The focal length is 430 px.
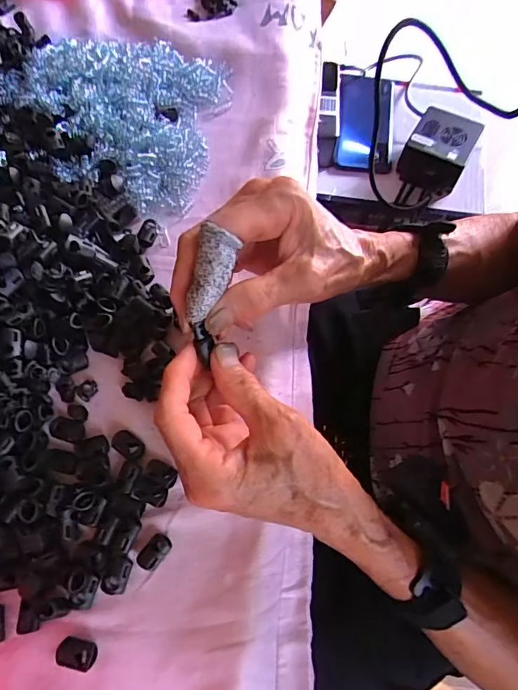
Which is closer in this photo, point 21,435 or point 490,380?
point 21,435

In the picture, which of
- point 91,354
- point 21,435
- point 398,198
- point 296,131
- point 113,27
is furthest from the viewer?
point 398,198

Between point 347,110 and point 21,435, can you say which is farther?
point 347,110

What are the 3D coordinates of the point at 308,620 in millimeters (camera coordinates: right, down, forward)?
(30, 168, 257)

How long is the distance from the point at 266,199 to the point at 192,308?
0.068 m

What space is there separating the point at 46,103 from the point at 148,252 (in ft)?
0.500

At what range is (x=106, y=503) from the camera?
0.836 ft

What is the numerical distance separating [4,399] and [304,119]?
348 millimetres

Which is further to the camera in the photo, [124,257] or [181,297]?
[124,257]

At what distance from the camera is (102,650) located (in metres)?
0.231

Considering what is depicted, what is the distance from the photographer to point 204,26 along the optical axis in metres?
0.437

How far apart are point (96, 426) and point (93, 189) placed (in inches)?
7.44

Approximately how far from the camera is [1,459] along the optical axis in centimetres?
25.5

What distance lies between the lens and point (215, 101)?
1.302ft

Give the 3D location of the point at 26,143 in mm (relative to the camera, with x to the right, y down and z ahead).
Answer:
(-189, -163, 356)

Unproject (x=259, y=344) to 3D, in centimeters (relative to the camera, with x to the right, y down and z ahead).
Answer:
(0.0, 0.0, 29.9)

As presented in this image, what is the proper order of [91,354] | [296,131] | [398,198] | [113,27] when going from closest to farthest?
1. [91,354]
2. [296,131]
3. [113,27]
4. [398,198]

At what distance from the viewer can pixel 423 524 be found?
0.279 metres

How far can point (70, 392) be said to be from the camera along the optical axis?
0.952 ft

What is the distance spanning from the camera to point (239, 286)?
9.38 inches

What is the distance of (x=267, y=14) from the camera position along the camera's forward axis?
0.437 m

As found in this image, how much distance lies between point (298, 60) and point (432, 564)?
0.440 metres
